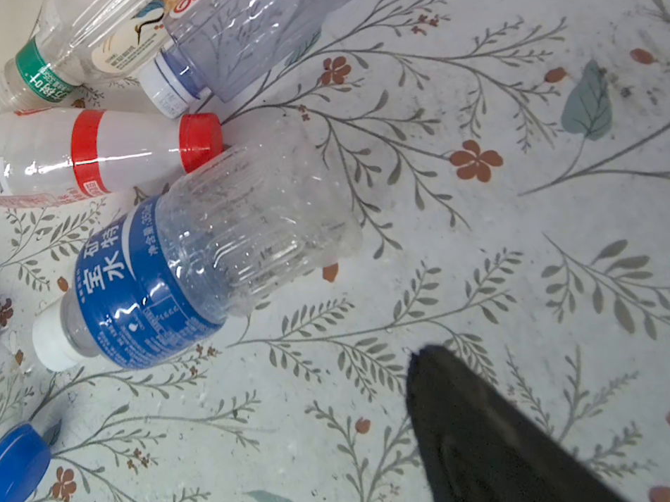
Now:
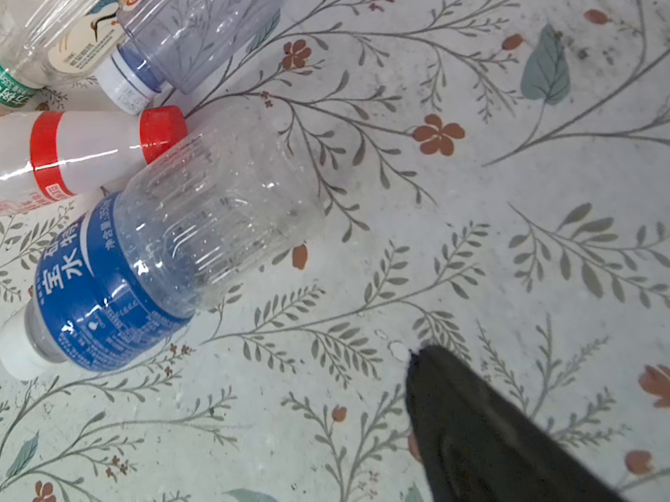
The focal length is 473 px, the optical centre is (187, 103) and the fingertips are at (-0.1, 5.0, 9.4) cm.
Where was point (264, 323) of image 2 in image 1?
[291, 332]
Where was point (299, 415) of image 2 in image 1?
[323, 423]
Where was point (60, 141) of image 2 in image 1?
[100, 139]
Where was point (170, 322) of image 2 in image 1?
[207, 328]
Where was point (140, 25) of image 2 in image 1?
[186, 33]
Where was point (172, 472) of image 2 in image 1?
[193, 468]
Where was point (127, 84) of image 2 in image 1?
[169, 88]
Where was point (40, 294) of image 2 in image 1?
[80, 292]
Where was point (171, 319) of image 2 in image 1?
[207, 325]
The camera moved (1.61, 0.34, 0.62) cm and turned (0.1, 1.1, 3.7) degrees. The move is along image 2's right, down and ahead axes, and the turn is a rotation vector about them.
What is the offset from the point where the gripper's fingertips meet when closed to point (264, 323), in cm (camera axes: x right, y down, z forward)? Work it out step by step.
Match in image 1: (291, 332)
Lens distortion: small
Corrected for the turn = (291, 332) rotated by (-0.1, -1.1, -3.7) degrees = (296, 325)
Parallax in x = 296 - 264 = 32 px
Pixels from centre = 296 - 187 = 109 px
Depth = (focal length * move right - pixels from centre * move ahead) / parallax = (473 * 1.61 - 109 * 0.62) / 32 = (761.53 - 67.58) / 32 = 693.95 / 32 = 21.7 cm
Right of the camera: about 3.5 cm
Down from the camera: about 9.5 cm
Offset = (right, down, depth) - fingertips = (3.5, 9.5, 21.7) - (-0.1, 5.0, 9.4) = (3.6, 4.5, 12.3) cm
Between the fingers? no
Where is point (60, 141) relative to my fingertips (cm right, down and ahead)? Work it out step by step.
Match in image 1: (100, 139)
Lens distortion: small
Corrected for the turn = (100, 139) rotated by (-0.1, -1.1, -3.7) degrees = (93, 146)
Parallax in x = 93 - 60 = 33 px
Pixels from centre = 93 - 187 = -94 px
Depth = (focal length * move right - pixels from centre * move ahead) / parallax = (473 * 1.61 - (-94) * 0.62) / 33 = (761.53 - (-58.28)) / 33 = 819.81 / 33 = 24.8 cm
Right of the camera: about -6.7 cm
Down from the camera: about 1.8 cm
Offset = (right, down, depth) - fingertips = (-6.7, 1.8, 24.8) - (-0.1, 5.0, 9.4) = (-6.6, -3.2, 15.4) cm
Between the fingers? no
